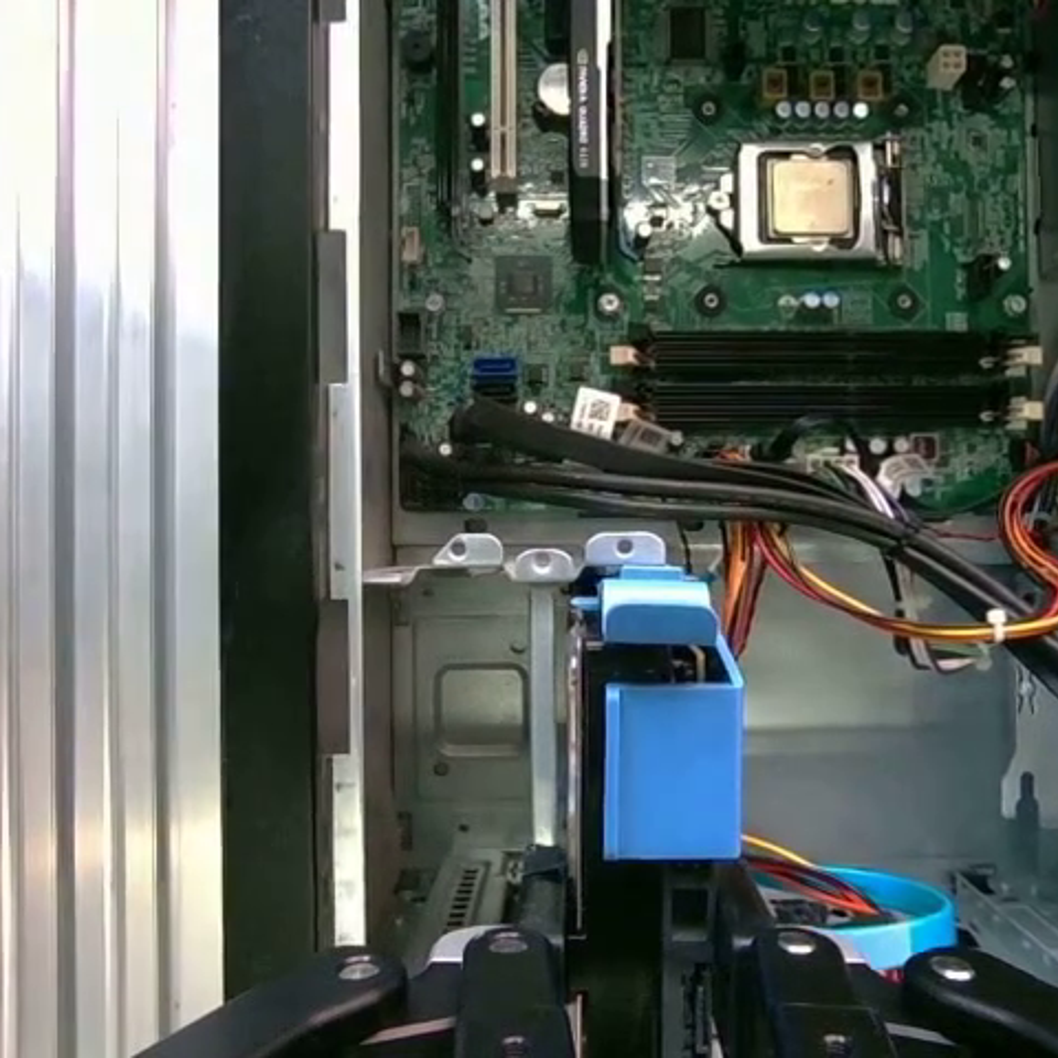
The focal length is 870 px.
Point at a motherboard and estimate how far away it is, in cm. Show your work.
Pixel: (704, 225)
Edges: (395, 254), (1028, 254)
Size in the image = 1028 - 395 = 633 px
True size ~ 24.6 cm
Distance from the camera = focal length * true size / size in the image = 870 * 24.6 / 633 = 33.8 cm
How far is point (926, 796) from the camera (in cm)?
35.1
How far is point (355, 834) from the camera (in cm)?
18.0
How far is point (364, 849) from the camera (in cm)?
18.2
